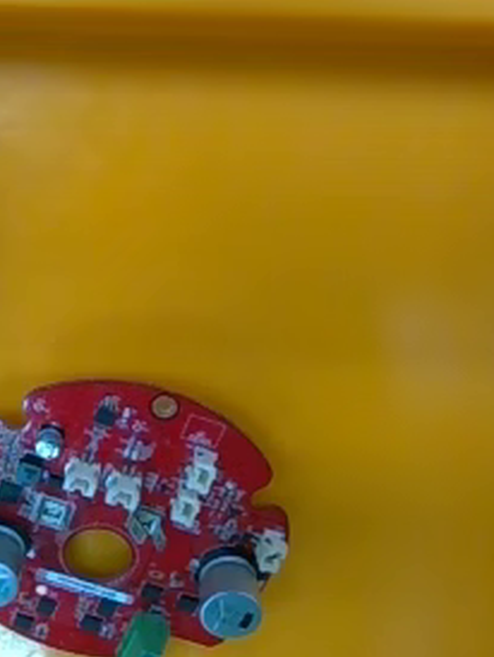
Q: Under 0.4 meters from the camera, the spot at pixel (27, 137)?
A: yes
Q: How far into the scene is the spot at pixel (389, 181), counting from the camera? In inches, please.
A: That's 9 inches.
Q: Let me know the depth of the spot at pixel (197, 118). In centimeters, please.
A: It's roughly 23 centimeters from the lens.
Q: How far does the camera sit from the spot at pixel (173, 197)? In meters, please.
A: I'd estimate 0.23 meters.
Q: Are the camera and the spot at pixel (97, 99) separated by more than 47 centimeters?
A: no
